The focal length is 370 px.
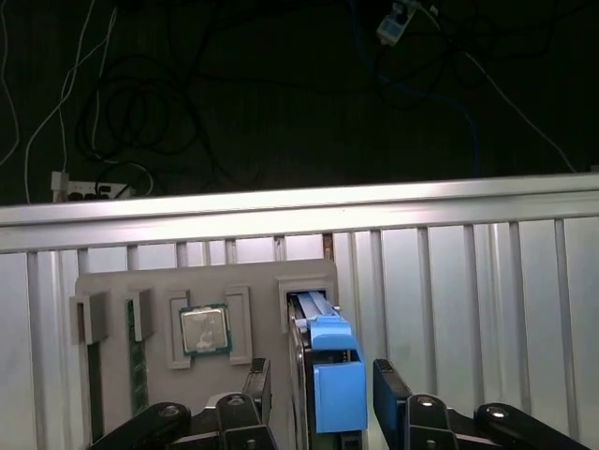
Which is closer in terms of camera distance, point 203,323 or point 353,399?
point 353,399

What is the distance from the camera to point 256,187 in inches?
44.25

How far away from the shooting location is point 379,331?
0.304 m

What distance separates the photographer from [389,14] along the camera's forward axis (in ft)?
3.701

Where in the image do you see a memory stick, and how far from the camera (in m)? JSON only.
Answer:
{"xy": [138, 361], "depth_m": 0.273}

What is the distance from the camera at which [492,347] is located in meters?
0.308

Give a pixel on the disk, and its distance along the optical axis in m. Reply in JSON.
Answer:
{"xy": [329, 375], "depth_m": 0.144}

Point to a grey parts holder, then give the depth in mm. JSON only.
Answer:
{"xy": [112, 292], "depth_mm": 287}

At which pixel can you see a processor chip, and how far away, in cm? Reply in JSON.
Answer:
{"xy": [203, 330], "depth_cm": 27.8}

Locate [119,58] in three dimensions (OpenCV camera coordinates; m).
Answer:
(-0.552, -0.524, 1.124)

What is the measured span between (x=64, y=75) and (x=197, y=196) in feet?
3.714

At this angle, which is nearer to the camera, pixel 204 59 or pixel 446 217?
pixel 446 217

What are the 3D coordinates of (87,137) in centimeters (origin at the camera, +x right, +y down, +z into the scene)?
(-64.5, -28.1, 111.7)

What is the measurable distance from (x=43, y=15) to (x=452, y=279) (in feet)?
4.624

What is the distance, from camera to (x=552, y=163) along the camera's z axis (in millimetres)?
1172

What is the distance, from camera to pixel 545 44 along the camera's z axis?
116.6 centimetres

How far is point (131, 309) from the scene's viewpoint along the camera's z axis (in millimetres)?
266

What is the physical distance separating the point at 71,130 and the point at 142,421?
126.0cm

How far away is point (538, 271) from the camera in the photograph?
310 mm

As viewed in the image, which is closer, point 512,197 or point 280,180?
point 512,197

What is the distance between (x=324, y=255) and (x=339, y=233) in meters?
0.022
